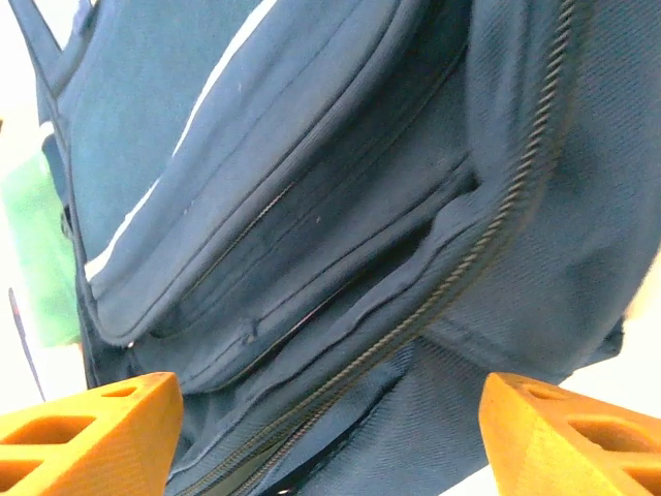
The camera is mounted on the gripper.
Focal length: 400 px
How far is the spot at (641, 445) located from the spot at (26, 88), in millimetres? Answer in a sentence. Taking depth into account, the spot at (641, 445) and the spot at (26, 88) are 680 mm apart.
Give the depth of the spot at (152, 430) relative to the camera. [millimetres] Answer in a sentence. Measured from the camera, the spot at (152, 430) is 80 mm away.
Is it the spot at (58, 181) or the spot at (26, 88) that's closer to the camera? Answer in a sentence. Depth-wise, of the spot at (58, 181) and the spot at (26, 88), the nearer is the spot at (58, 181).
